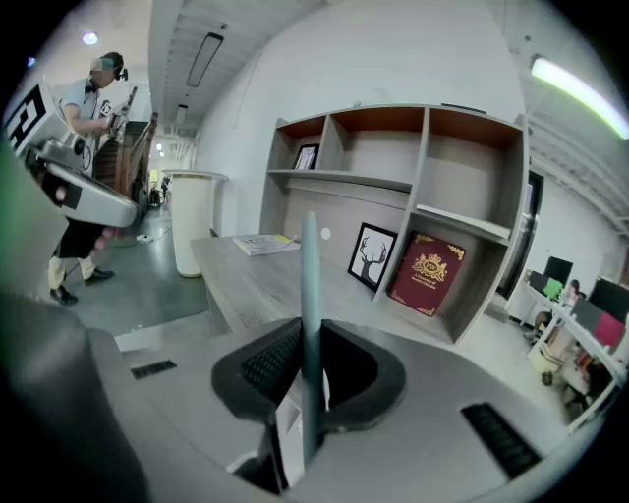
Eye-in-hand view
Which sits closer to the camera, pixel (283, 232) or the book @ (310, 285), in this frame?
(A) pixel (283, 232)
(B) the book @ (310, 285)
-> B
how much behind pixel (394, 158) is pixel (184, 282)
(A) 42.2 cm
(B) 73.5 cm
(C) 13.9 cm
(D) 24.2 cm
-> A
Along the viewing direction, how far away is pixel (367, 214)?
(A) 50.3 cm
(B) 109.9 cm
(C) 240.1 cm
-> A
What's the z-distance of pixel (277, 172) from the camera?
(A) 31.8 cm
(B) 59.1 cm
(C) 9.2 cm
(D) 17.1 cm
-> B
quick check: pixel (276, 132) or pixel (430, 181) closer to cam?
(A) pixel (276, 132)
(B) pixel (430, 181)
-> B
